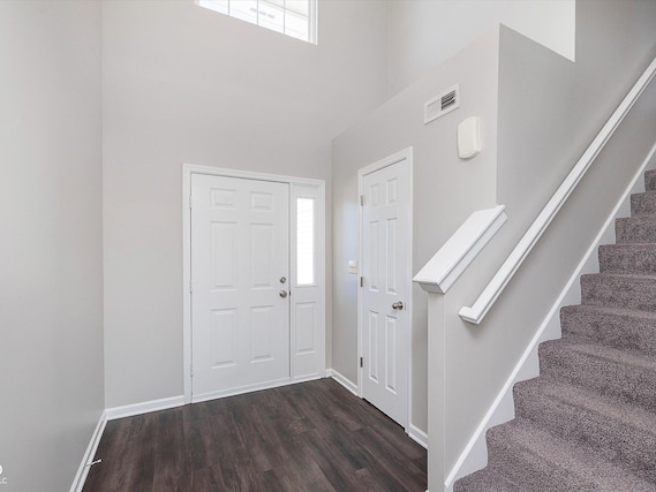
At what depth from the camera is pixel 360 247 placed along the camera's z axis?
2978mm

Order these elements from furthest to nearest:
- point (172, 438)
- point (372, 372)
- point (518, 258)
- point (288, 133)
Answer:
point (288, 133) → point (372, 372) → point (172, 438) → point (518, 258)

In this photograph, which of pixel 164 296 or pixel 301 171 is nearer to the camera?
pixel 164 296

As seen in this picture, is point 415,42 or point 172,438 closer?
point 172,438

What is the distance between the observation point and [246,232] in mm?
3138

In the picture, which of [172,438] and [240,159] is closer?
[172,438]

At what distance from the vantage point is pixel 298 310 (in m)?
3.38

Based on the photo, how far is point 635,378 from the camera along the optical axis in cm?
151

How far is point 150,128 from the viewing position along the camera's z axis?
9.12 ft

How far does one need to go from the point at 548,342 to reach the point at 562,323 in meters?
0.22

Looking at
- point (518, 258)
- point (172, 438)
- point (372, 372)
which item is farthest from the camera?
point (372, 372)

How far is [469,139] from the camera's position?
1.85m

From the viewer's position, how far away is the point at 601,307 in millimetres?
2034

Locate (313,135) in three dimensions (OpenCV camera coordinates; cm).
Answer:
(-17, -124, 348)

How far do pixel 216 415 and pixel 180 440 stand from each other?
385mm

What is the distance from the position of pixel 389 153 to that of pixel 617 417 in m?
2.14

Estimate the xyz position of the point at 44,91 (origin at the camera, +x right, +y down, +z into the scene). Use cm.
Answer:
(-133, -72, 145)

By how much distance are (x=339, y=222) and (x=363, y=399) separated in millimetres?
1769

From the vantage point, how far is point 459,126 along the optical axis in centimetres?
194

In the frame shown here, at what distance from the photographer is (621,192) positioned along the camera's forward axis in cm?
243

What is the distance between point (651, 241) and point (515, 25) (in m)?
1.88

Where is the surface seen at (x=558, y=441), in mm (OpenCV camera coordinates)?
(1143, 971, 1534)

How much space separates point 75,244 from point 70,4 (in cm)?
144
